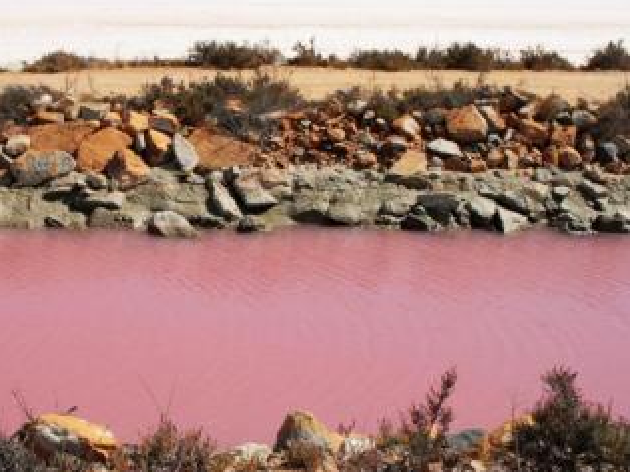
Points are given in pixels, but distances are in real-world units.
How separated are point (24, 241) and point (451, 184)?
639 centimetres

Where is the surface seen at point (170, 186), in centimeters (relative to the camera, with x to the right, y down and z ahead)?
(-214, -74, 1310)

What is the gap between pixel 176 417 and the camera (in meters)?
7.07

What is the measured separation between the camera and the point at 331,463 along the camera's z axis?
562cm

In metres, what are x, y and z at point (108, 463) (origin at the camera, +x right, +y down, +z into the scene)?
(-1.28, 1.42, 5.43)

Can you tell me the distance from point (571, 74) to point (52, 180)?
13792mm

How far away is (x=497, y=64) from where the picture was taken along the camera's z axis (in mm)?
22718

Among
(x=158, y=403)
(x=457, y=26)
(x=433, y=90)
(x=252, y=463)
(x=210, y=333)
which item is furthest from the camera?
(x=457, y=26)

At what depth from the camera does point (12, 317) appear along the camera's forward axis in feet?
29.8

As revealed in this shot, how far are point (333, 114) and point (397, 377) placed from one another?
7920 mm

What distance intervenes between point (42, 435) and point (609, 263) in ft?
27.8

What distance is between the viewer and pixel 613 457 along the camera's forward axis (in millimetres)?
5291

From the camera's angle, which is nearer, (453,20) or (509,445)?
(509,445)

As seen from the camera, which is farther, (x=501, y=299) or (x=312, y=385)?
(x=501, y=299)

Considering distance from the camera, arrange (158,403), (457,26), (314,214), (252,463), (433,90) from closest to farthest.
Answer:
(252,463) < (158,403) < (314,214) < (433,90) < (457,26)

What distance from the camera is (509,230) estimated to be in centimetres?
1297

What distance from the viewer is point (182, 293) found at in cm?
1000

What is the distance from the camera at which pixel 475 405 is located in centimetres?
767

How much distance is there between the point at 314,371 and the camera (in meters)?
8.13

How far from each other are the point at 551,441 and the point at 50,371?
4.43 metres

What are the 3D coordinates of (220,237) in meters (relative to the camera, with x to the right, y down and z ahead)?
(-1.30, 0.03, 12.18)

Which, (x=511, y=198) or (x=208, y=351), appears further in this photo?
(x=511, y=198)

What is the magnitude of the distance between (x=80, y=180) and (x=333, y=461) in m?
8.42
